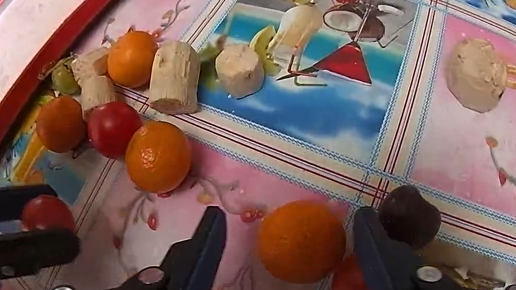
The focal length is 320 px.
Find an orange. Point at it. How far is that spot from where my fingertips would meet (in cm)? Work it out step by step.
Where the fingertips would meet: at (290, 219), depth ≈ 12.9 cm
Orange: at (301, 240), depth ≈ 11.6 cm
Ahead = object depth − fingertip depth = 11.6 − 12.9 = -1.3 cm
Right of the fingertips ≈ 0.4 cm
Down from the fingertips ≈ 0.4 cm
Distance = √(ahead² + right² + down²) = √((-1.3)² + 0.4² + 0.4²) = 1.4 cm
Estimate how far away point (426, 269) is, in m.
0.078
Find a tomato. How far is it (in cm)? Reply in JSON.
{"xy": [113, 122], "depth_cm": 15.0}
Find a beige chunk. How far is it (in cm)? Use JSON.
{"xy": [174, 78], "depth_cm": 16.0}
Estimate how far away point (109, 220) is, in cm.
15.4
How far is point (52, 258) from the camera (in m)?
0.103
